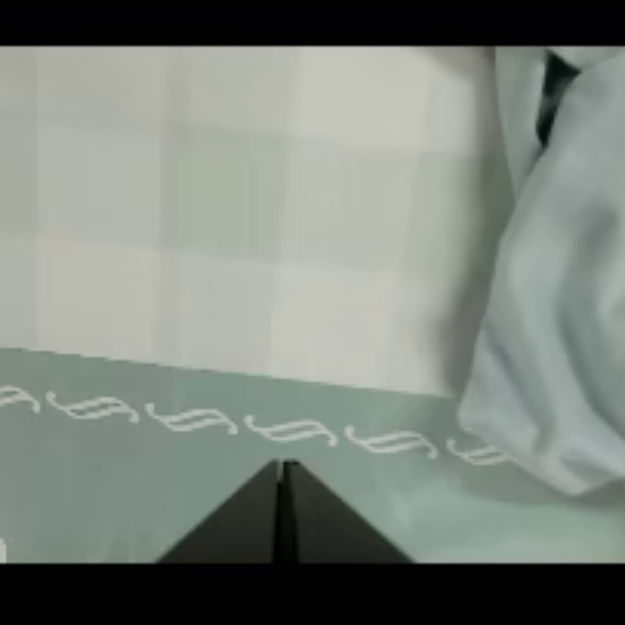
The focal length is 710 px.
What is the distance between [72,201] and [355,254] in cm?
10.3

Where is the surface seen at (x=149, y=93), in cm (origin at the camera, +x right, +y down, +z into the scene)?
(-5.6, -7.5, 24.2)

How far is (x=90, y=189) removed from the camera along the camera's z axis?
24.9cm

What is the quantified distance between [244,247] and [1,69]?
4.02 inches

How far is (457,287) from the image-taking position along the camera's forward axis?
0.847 ft

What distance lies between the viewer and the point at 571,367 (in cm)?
25.3

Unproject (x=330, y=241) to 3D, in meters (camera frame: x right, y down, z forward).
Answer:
(0.006, -0.025, 0.254)

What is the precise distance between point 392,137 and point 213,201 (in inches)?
2.58

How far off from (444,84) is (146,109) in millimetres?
101

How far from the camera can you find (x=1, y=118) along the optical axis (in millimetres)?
244

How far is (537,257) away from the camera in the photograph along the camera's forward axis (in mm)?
244

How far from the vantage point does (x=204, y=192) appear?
250 millimetres

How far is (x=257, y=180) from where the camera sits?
24.8 cm

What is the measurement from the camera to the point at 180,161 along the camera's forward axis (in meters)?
0.247

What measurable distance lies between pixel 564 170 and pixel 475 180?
0.028m

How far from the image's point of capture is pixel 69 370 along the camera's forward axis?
0.266m

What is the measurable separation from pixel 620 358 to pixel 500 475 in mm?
65

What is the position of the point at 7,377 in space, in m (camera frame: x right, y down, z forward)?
(-0.118, 0.025, 0.267)
